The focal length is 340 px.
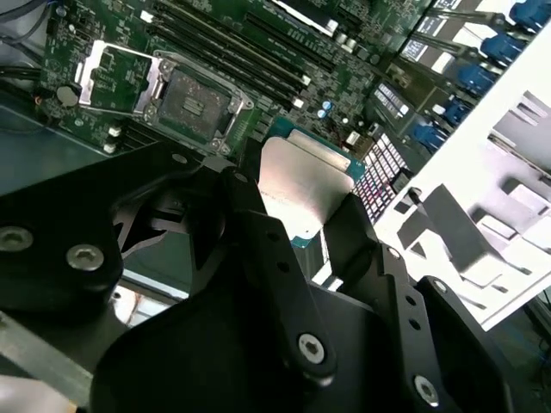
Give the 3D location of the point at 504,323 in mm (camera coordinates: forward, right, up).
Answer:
(1714, 1172, -605)

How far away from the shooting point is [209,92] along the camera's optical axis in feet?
1.074

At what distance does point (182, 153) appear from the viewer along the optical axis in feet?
0.361

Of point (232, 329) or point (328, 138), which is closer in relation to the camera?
point (232, 329)

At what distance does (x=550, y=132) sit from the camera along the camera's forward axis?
0.352 m

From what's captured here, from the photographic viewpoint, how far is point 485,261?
10.48 inches

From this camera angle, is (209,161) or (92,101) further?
(92,101)

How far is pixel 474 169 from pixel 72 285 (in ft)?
1.355

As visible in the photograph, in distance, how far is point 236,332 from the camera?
0.068m

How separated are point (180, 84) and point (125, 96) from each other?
0.060m

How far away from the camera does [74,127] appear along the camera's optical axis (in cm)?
35.5

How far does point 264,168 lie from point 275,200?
16 mm

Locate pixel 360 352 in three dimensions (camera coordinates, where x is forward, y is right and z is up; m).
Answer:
(0.074, 0.019, -0.032)

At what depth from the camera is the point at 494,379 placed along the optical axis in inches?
3.15

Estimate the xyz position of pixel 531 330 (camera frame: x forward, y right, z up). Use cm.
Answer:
(174.0, 132.8, -65.0)

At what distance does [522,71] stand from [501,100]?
1.5cm

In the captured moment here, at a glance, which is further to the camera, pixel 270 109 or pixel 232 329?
pixel 270 109

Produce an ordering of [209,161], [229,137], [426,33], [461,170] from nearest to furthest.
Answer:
1. [209,161]
2. [426,33]
3. [229,137]
4. [461,170]

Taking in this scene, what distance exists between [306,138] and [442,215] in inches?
10.20

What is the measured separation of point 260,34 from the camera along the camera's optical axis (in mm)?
302

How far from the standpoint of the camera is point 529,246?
439mm

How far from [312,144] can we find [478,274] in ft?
0.717

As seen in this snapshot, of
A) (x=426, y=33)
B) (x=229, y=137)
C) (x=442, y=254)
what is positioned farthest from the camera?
(x=442, y=254)
